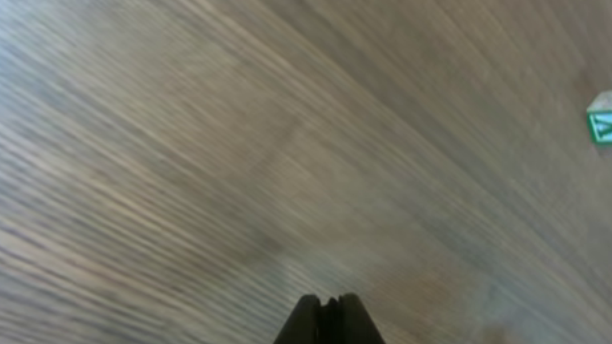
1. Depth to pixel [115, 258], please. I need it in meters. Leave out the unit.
0.152
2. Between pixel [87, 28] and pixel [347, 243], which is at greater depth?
pixel [347, 243]
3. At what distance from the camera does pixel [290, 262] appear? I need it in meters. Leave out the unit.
0.187
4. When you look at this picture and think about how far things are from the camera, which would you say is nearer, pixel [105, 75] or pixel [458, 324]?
pixel [105, 75]
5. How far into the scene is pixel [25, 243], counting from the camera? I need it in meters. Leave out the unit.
0.140
